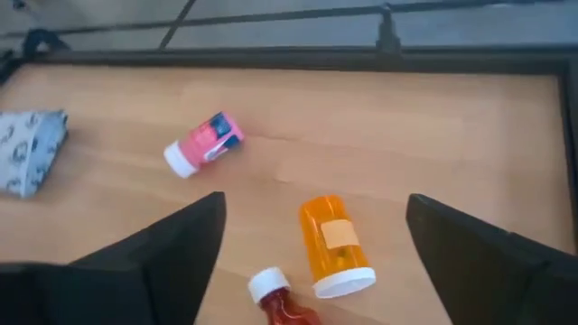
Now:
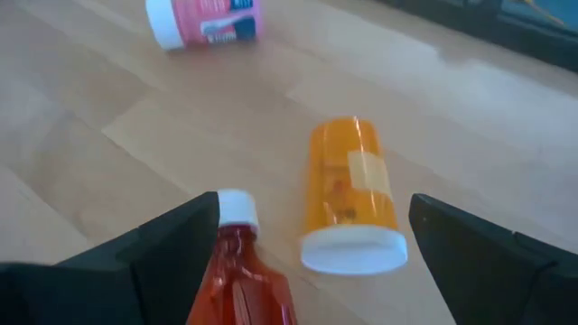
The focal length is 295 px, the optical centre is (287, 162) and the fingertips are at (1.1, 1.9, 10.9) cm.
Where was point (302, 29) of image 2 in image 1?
[270, 119]
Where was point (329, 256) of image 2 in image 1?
[331, 290]
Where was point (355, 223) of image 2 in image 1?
[342, 269]
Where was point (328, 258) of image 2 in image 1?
[331, 291]
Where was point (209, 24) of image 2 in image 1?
[208, 153]
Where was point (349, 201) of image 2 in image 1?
[334, 256]
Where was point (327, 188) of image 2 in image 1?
[319, 250]
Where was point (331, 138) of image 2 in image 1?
[312, 214]
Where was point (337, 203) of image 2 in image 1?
[328, 259]
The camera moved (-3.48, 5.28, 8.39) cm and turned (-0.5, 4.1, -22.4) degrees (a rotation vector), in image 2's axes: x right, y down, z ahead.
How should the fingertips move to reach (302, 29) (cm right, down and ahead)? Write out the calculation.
Same point in image 1: (270, 119)
Lens distortion: small
Without the rotation = (270, 119) rotated by (0.5, -4.1, 22.4) degrees = (268, 109)
Disparity in y = 109 − 29 = 80 px
Pixels from centre = 109 − 162 = -53 px
Depth = (focal length × move down − pixels from centre × move ahead) / disparity = (295 × 5.28 − (-53) × 8.39) / 80 = (1557.6 − (-444.67)) / 80 = 2002.27 / 80 = 25.0 cm
Right of the camera = (x − centre x) × depth / focal length = (302 − 287) × 25.0 / 295 = 1.3 cm
Down from the camera = (y − centre y) × depth / focal length = (29 − 162) × 25.0 / 295 = -11.3 cm
Offset = (right, down, depth) − fingertips = (1.3, -11.3, 25.0) − (1.1, 1.9, 10.9) = (0.2, -13.2, 14.1) cm
Would the fingertips close on that exact spot? no
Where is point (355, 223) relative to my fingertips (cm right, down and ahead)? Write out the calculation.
Same point in image 1: (342, 269)
Lens distortion: small
Without the rotation = (342, 269) rotated by (0.5, -4.1, 22.4) degrees = (277, 274)
Disparity in x = 277 − 355 = -78 px
Pixels from centre = 277 − 287 = -10 px
Depth = (focal length × move right − pixels from centre × move ahead) / disparity = (295 × (-3.48) − (-10) × 8.39) / (-78) = (-1026.6 − (-83.9)) / (-78) = -942.7 / (-78) = 12.1 cm
Right of the camera = (x − centre x) × depth / focal length = (355 − 287) × 12.1 / 295 = 2.8 cm
Down from the camera = (y − centre y) × depth / focal length = (223 − 162) × 12.1 / 295 = 2.5 cm
Offset = (right, down, depth) − fingertips = (2.8, 2.5, 12.1) − (1.1, 1.9, 10.9) = (1.7, 0.6, 1.2) cm
Would the fingertips close on that exact spot? maybe
